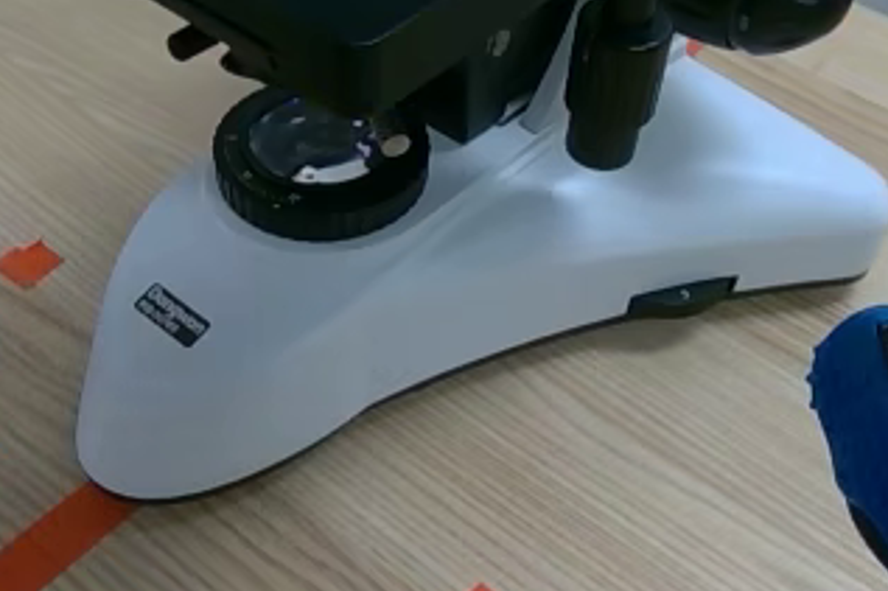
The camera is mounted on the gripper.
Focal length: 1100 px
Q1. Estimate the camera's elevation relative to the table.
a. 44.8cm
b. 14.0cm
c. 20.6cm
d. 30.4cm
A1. d

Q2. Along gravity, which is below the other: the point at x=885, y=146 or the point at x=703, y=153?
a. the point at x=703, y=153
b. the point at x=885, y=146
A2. b

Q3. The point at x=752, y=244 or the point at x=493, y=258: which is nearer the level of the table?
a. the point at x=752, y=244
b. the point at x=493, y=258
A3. a

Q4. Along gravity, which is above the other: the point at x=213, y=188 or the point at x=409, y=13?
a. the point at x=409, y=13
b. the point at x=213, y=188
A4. a

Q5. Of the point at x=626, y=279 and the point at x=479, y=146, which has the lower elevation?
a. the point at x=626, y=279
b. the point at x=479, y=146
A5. a

